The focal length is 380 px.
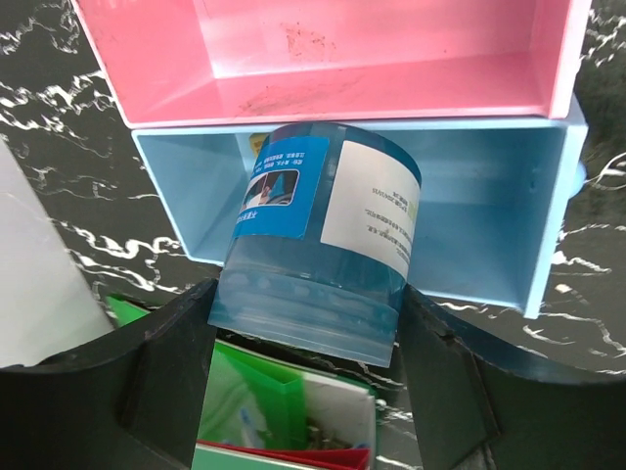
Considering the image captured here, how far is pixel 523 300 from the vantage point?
0.141 meters

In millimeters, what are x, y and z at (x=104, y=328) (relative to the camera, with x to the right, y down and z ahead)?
(-257, 110, 462)

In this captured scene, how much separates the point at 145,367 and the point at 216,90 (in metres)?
0.153

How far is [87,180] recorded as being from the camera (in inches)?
12.69

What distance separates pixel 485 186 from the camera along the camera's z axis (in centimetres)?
19.2

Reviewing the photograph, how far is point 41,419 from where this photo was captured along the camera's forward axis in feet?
0.171

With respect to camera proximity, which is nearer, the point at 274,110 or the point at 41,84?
the point at 274,110

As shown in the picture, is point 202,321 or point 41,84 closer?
point 202,321

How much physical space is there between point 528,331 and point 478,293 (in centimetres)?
11.5

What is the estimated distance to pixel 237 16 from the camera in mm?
191

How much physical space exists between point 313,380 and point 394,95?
0.923 feet

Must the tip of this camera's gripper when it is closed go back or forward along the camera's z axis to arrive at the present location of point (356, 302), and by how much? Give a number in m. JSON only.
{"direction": "back", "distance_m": 0.039}

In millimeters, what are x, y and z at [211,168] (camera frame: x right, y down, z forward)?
(-57, -39, 212)

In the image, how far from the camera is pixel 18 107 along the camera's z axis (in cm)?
30.3

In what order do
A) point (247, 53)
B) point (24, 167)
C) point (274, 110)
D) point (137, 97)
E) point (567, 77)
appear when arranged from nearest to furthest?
point (567, 77), point (274, 110), point (137, 97), point (247, 53), point (24, 167)

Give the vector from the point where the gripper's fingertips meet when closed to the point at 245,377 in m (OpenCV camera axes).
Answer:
(-0.065, 0.114, 0.217)

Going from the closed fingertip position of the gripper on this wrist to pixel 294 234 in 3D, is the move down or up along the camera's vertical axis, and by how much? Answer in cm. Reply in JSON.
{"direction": "up", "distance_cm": 2.1}

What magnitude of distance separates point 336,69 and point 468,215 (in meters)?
0.099

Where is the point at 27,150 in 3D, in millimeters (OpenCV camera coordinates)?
(-252, -77, 331)

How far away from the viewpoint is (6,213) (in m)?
0.347

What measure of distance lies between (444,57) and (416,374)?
13.6cm

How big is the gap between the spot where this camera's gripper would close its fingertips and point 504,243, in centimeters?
9.3

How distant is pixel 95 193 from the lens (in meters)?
0.328

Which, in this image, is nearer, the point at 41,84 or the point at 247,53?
the point at 247,53

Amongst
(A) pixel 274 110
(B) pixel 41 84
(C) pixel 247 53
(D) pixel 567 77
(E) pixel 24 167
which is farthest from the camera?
(E) pixel 24 167

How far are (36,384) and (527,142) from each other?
18.9 centimetres

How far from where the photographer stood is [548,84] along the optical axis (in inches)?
4.15
